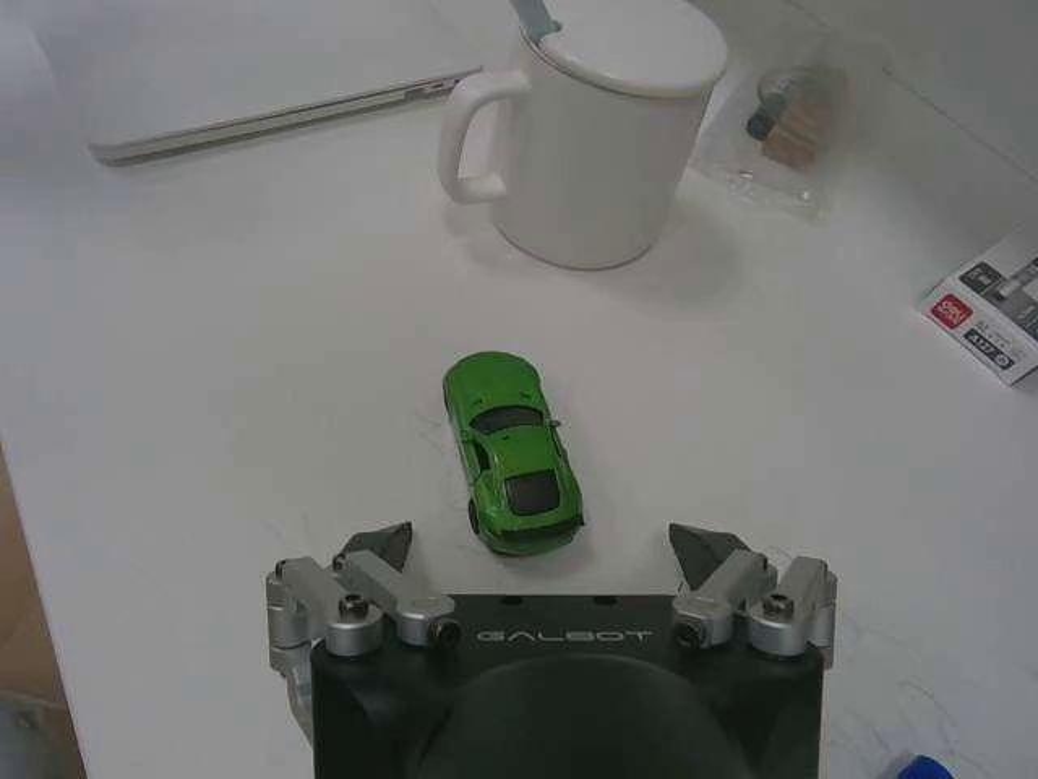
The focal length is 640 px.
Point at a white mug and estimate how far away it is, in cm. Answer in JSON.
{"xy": [592, 137], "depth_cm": 24.9}
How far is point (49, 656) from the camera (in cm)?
19.0
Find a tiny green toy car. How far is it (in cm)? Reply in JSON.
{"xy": [524, 507], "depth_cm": 21.0}
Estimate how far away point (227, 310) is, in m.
0.262
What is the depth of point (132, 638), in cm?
19.3
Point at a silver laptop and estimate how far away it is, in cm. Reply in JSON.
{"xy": [159, 77], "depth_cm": 32.1}
